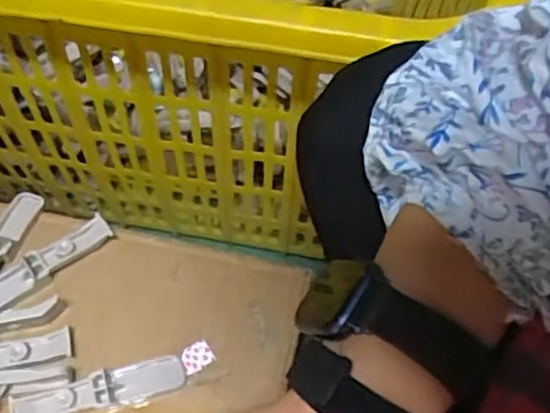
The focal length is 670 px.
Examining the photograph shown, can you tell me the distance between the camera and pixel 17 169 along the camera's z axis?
0.731 meters

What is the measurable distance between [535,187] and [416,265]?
5.5cm

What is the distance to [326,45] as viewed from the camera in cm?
43.9

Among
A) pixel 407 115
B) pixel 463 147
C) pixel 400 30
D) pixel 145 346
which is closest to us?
pixel 463 147

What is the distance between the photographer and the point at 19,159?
70.7 centimetres

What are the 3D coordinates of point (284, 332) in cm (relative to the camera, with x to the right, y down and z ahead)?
(0.5, 7.6, 40.3)

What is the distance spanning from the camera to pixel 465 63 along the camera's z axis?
0.319 meters

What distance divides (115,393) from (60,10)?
0.829 feet

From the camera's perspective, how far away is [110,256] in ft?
1.409

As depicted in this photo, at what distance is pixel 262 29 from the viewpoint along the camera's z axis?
43.7cm

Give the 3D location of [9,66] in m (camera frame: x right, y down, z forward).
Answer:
(-0.222, -0.117, 0.553)

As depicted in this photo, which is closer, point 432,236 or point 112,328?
point 432,236

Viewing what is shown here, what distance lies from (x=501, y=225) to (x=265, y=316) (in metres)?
0.172

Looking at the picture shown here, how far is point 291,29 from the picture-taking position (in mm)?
435

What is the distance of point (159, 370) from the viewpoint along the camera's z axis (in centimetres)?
38.6

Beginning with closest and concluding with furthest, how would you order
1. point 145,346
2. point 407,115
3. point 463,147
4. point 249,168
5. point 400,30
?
point 463,147
point 407,115
point 145,346
point 400,30
point 249,168

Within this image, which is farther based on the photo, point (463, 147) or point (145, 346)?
point (145, 346)

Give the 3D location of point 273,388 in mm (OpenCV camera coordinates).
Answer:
(-1, 105, 384)

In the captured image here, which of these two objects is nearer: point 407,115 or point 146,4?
point 407,115

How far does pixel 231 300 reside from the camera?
414mm

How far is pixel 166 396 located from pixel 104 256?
10.3 centimetres

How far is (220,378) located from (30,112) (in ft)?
1.150

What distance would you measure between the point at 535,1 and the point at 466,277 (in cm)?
12.3
